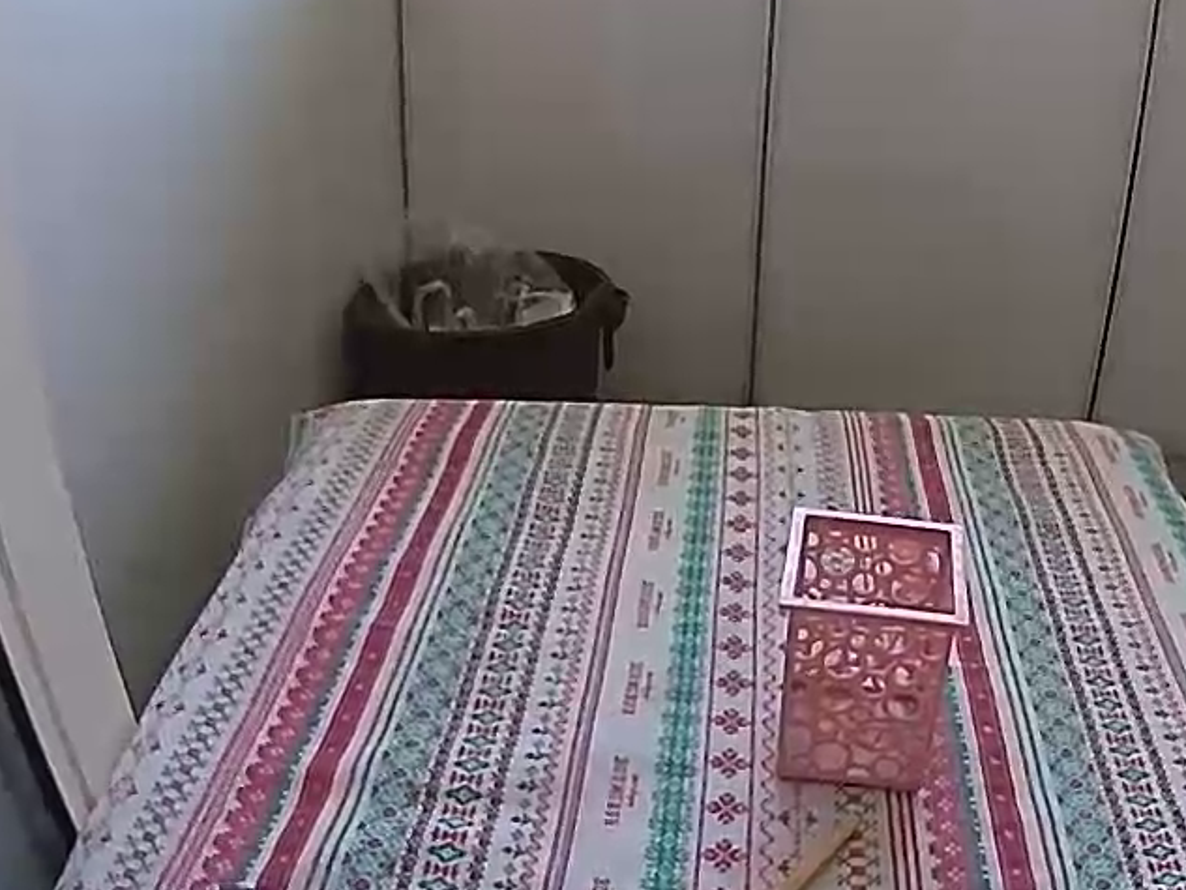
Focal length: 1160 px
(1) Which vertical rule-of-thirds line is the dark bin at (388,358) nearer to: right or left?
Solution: Left.
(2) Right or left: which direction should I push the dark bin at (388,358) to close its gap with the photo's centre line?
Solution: Right.
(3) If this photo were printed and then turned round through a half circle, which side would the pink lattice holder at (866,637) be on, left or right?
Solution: Left.
